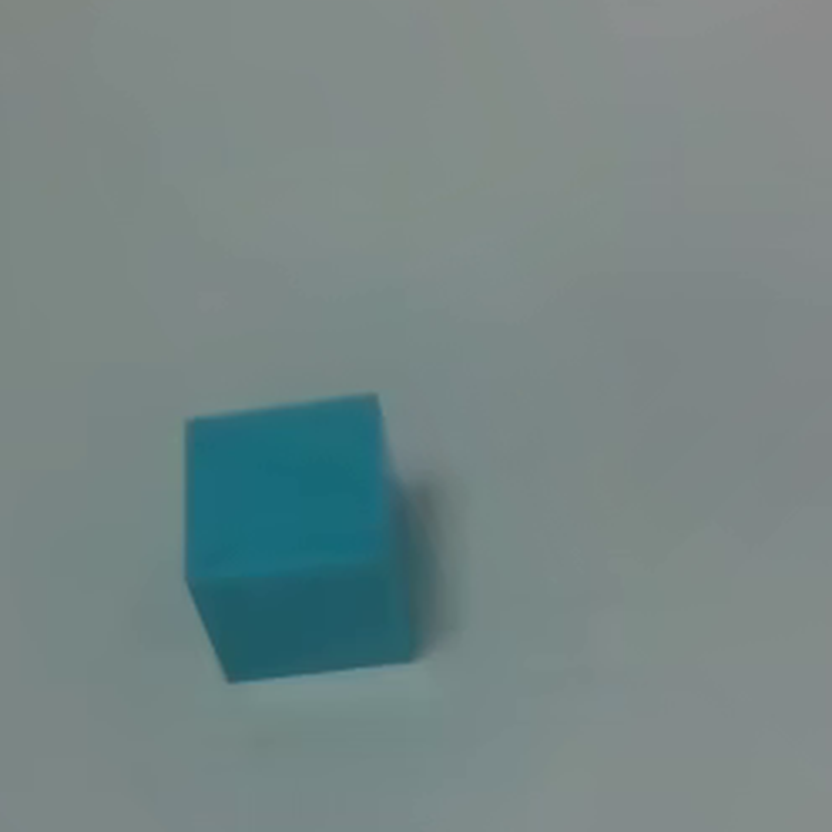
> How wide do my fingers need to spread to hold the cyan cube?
around 4.3 centimeters
